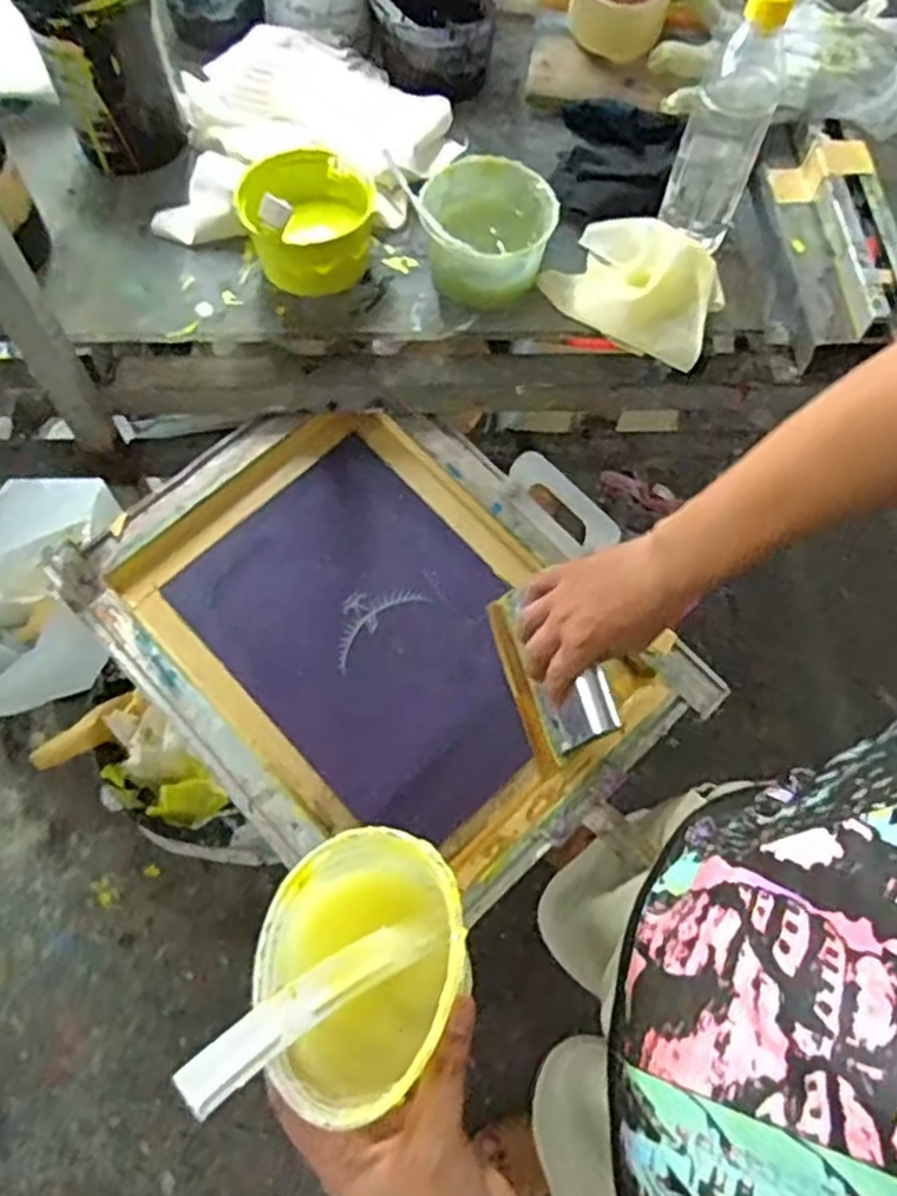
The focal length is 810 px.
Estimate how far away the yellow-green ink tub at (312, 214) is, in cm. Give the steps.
Endpoints: (304, 149), (304, 297)
Actual size ≈ 13.2 cm
Size in pixels = 297 - 149 = 148 px
Depth = focal length · actual size / size in pixels = 810 · 13.2 / 148 = 72.2 cm
